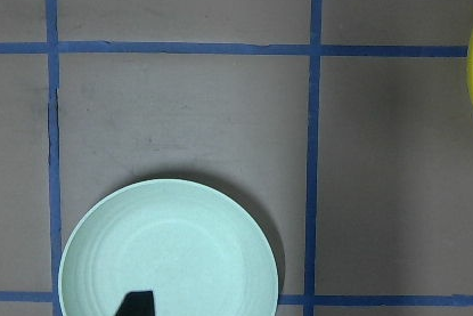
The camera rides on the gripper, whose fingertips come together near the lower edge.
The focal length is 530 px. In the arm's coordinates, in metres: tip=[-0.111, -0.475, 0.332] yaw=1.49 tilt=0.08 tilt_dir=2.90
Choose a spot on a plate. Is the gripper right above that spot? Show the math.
Plate: at (169, 275)
Spot straight below the gripper: (284, 161)
Offset right in the picture ≈ -0.111 m
Offset up in the picture ≈ -0.107 m
Picture right, in the arm's axes = (cos(yaw), sin(yaw)) = (cos(1.49), sin(1.49)) = (0.081, 0.997)
Picture up, in the arm's axes = (-sin(yaw), cos(yaw)) = (-0.997, 0.081)
Move = offset right × picture right + offset up × picture up = -0.111 × (0.081, 0.997) + (-0.107) × (-0.997, 0.081) = (0.098, -0.119) m
Goal = tip + move = (-0.111, -0.475) + (0.098, -0.119) = (-0.013, -0.594) m
Distance to move = √(0.098² + (-0.119)²) = 0.154 m
Lined up (within 0.02 m)? 0.154 ≥ 0.02, so no
